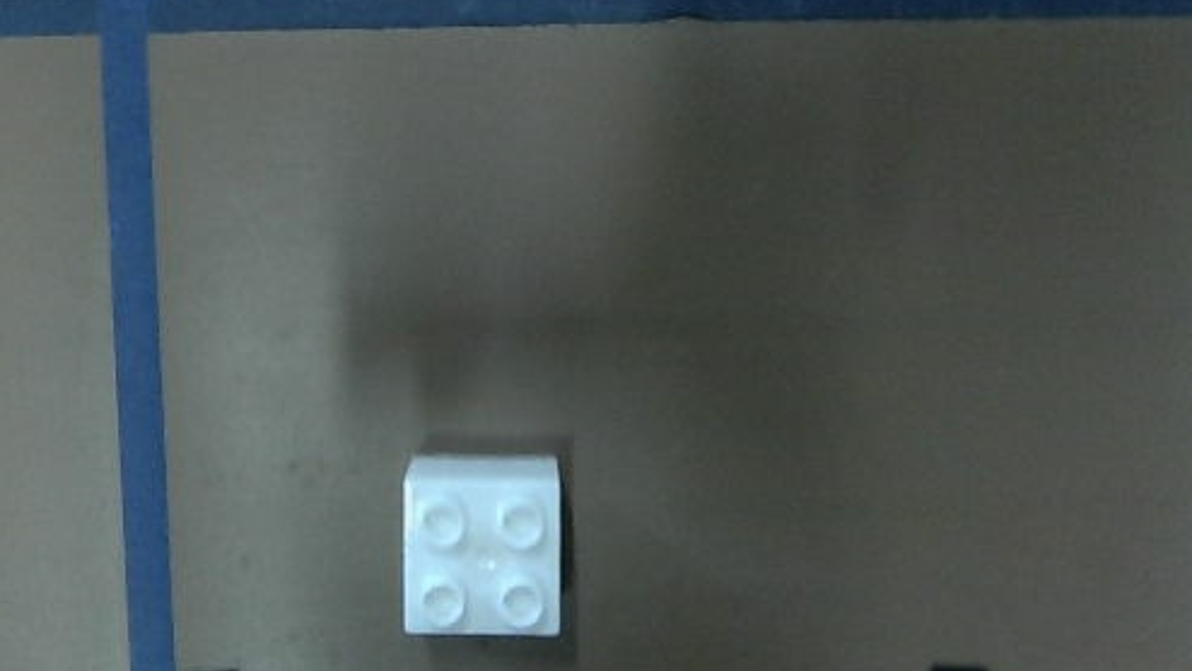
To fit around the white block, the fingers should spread 31 millimeters.
